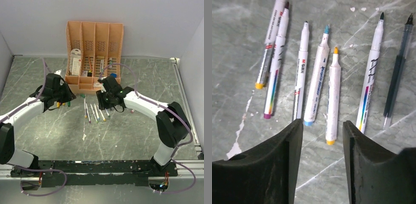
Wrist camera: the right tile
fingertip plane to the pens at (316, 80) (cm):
6.5
